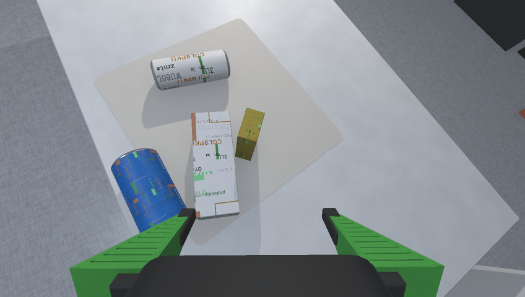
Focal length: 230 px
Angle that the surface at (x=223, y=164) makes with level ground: 0 deg
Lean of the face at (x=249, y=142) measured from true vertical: 1 deg
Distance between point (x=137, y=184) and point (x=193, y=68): 22 cm
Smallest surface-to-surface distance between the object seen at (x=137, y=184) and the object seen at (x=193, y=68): 12 cm
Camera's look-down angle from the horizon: 68 deg
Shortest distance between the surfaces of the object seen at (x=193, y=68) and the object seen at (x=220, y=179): 8 cm
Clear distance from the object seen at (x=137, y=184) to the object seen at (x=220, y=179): 1 cm
